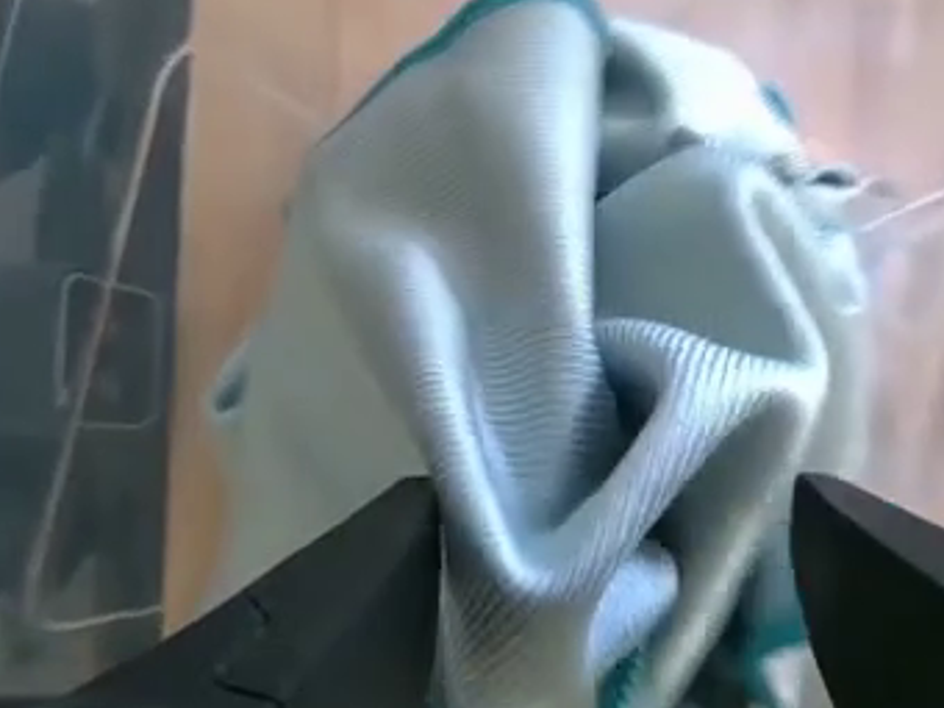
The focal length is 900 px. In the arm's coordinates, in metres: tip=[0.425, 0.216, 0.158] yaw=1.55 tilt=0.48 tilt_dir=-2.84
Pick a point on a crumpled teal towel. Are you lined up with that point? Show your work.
Crumpled teal towel: at (584, 387)
Spot straight below the gripper: (629, 515)
Gap right in the image ≈ -0.005 m
Gap up in the image ≈ 0.016 m
Image right, in the arm's axes = (cos(yaw), sin(yaw)) = (cos(1.55), sin(1.55)) = (0.021, 1.000)
Image up, in the arm's axes = (-sin(yaw), cos(yaw)) = (-1.000, 0.021)
Move = gap right × image right + gap up × image up = -0.005 × (0.021, 1.000) + 0.016 × (-1.000, 0.021) = (-0.016, -0.005) m
New position = tip + move = (0.425, 0.216) + (-0.016, -0.005) = (0.409, 0.211) m
Distance to move = √((-0.016)² + (-0.005)²) = 0.017 m
Lined up (within 0.02 m)? 0.017 < 0.02, so yes
